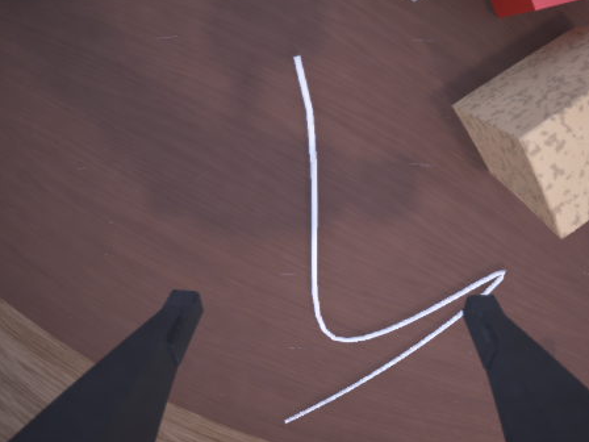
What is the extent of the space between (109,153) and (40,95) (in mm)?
76

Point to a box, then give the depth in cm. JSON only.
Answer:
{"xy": [585, 117], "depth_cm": 8.5}

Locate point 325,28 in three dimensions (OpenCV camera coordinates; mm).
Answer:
(13, -97, 160)

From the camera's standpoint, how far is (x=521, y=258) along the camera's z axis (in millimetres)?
198

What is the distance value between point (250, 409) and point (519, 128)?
0.317 metres

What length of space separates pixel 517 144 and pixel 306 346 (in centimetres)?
20.6

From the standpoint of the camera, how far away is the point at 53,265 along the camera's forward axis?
0.853 feet

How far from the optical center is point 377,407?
279mm

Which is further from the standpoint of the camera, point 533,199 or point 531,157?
point 533,199

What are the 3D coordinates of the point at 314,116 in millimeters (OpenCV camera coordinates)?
(10, -55, 181)

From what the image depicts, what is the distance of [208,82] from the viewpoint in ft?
0.591

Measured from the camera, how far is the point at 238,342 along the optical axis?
0.261 metres

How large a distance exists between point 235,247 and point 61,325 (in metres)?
0.232

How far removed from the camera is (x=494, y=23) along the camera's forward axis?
14.3cm

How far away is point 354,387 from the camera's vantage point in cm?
26.4

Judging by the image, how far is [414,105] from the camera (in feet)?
0.559
